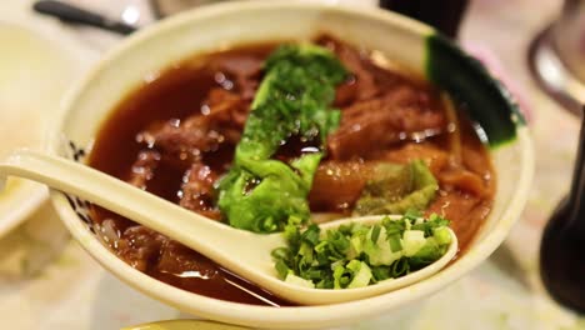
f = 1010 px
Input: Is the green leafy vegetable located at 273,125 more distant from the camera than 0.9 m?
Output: No.
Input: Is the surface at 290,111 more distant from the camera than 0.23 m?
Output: Yes.
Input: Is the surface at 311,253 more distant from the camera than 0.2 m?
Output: Yes.
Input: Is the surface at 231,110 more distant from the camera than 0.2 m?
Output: Yes.
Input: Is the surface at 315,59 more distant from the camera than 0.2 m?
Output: Yes.
